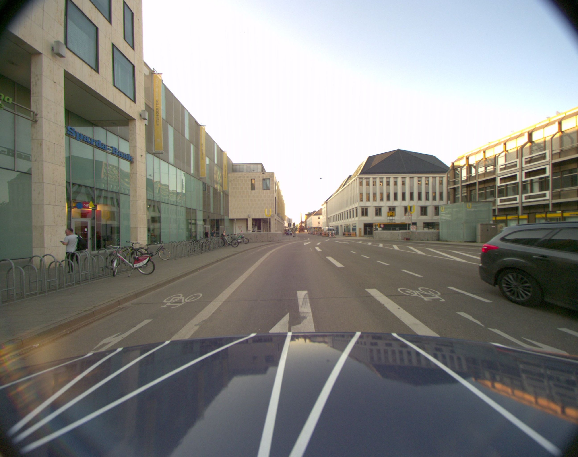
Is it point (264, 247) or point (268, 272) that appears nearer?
point (268, 272)

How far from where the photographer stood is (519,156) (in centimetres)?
2316

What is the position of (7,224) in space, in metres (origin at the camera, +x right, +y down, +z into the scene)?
(-13.73, -0.29, 9.84)

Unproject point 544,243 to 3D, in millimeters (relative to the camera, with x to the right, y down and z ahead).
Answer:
(4229, 206, 3378)

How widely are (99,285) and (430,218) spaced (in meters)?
51.5

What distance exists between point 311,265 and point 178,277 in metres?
5.24

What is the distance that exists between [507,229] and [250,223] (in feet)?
132

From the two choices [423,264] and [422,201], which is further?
[422,201]

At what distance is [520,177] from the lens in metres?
23.2

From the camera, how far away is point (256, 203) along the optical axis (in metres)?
43.6

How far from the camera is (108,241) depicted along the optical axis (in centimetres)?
2168

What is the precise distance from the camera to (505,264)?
3913 millimetres

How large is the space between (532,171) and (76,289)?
37.4m

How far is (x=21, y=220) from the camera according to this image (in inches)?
407

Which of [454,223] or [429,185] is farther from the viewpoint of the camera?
[429,185]

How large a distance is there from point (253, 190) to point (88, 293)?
129 ft

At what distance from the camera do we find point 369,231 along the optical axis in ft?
128

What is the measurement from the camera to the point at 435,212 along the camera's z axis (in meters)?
43.3

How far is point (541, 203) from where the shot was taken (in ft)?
69.8

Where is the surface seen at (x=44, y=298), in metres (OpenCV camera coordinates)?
(-6.51, 1.78, 5.38)

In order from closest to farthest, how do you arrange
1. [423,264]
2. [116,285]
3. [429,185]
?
1. [116,285]
2. [423,264]
3. [429,185]

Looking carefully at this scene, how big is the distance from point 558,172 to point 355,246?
929 inches

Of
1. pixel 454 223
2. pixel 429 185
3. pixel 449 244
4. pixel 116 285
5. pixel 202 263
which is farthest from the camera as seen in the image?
pixel 429 185
